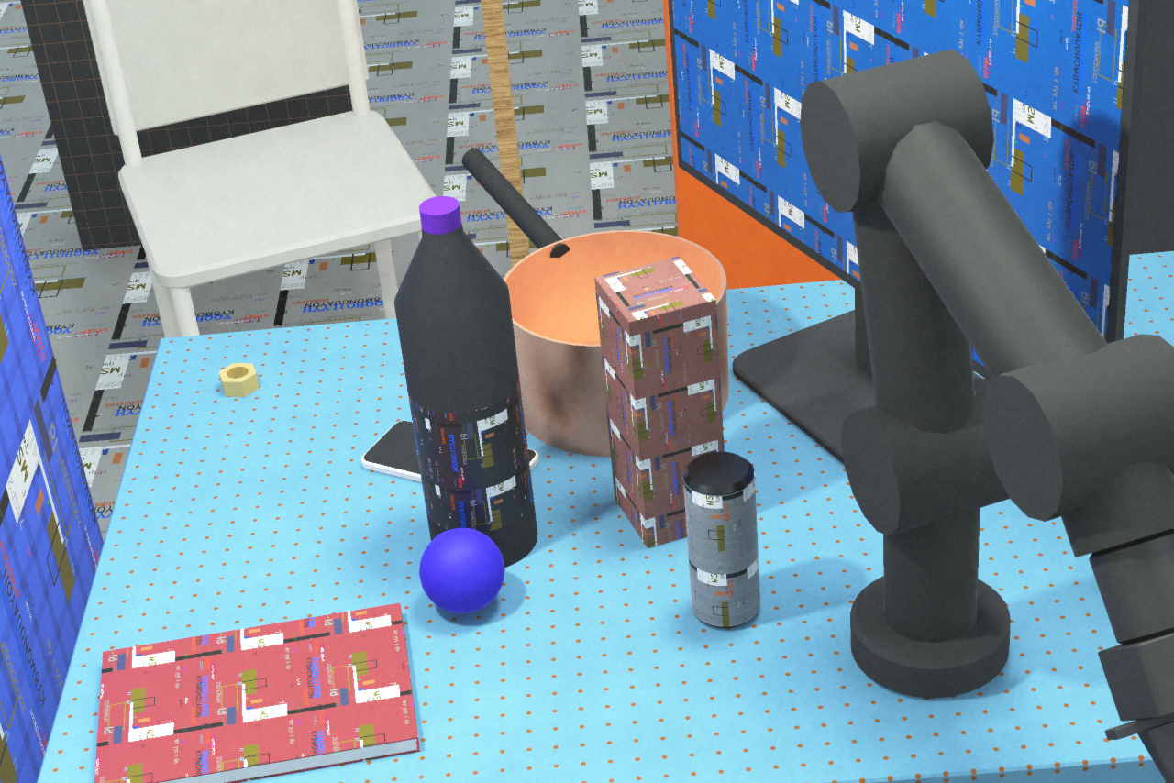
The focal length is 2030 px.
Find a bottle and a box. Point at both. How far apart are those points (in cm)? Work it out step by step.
Bottle: at (465, 387), depth ≈ 154.2 cm
Box: at (658, 389), depth ≈ 157.0 cm
Offset across the image ≈ 14.8 cm
Depth offset = 157.0 - 154.2 = 2.8 cm
Total distance = √(offset across the image² + depth offset²) = √(14.8² + 2.8²) = 15.1 cm
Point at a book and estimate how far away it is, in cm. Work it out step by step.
Pixel: (258, 700)
Opposite edges: (98, 729), (410, 677)
Span in pixels = √((410 - 98)² + (729 - 677)²) = 316 px
Physical span ≈ 23.2 cm
Distance from the camera = focal length × physical span / span in pixels = 2030 × 23.2 / 316 = 149.0 cm
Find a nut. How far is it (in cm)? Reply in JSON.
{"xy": [238, 380], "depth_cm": 188.3}
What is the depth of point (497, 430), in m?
1.57
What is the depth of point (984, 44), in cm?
148.5
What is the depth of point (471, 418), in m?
1.56
